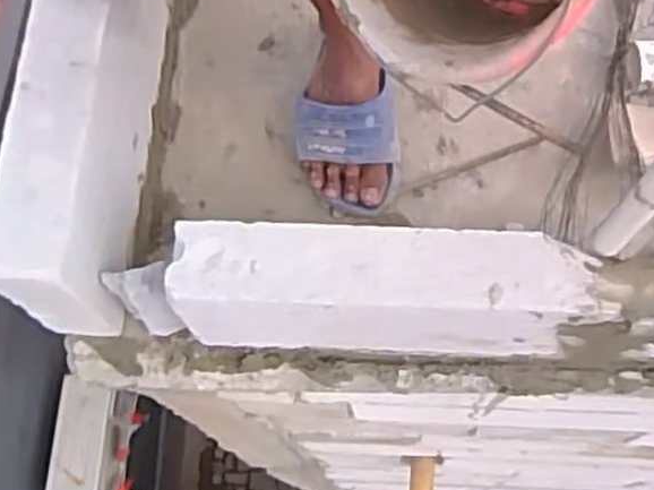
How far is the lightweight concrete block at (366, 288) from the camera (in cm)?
80.9
